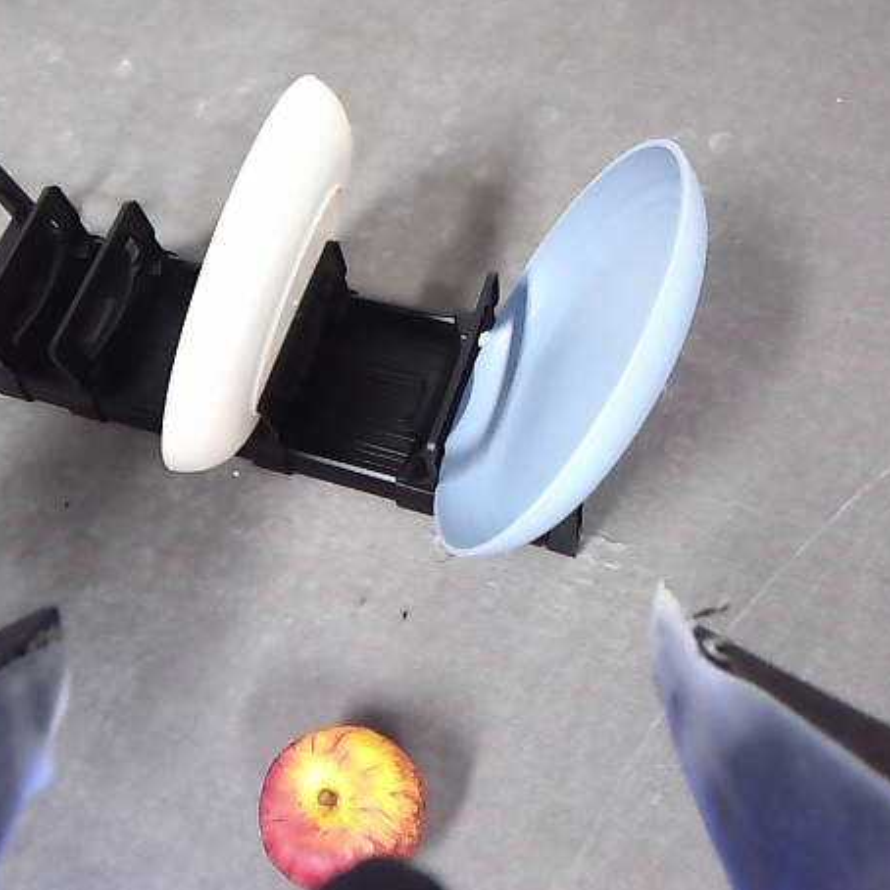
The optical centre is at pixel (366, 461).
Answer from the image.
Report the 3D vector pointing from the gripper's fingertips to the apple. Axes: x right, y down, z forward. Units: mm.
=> (-9, 116, 245)
